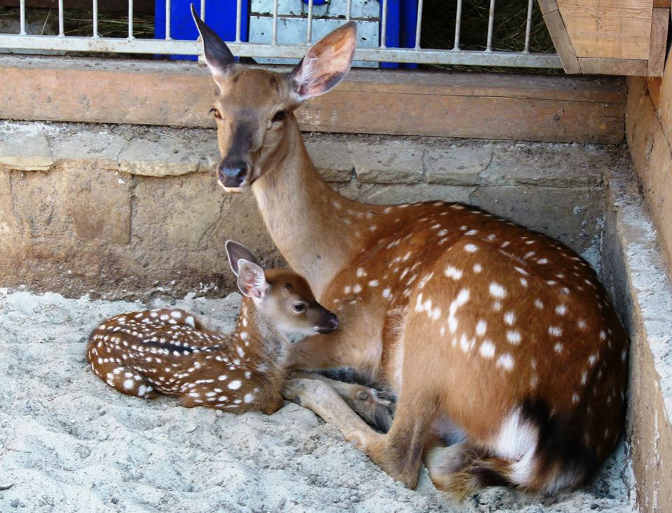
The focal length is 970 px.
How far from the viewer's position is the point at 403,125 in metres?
5.37

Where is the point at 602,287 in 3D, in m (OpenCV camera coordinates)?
(1.13, 0.13, 4.14)

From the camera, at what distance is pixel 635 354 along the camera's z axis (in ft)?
12.4

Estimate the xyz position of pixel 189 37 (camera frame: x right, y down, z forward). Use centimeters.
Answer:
(-94, -140, 622)

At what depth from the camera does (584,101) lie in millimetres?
5281

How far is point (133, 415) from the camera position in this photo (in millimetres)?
4254

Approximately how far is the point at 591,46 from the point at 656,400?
1604 millimetres

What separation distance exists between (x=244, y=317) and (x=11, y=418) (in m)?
1.16

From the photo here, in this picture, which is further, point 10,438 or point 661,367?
point 10,438

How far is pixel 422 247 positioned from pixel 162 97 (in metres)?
1.80

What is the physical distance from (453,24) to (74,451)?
4453 mm

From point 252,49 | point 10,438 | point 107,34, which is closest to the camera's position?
point 10,438

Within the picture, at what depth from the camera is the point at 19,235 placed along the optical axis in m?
5.33

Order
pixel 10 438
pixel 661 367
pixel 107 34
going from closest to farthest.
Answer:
pixel 661 367 → pixel 10 438 → pixel 107 34

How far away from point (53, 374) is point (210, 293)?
1.17 m

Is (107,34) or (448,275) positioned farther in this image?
(107,34)

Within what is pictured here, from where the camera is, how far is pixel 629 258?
4082mm

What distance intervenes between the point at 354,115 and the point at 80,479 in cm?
255

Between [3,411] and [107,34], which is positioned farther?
[107,34]

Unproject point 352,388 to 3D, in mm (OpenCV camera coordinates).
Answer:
(80, 630, 4641)

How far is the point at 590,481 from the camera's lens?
3.70 meters

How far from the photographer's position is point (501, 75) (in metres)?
5.52

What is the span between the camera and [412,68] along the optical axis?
6047 millimetres
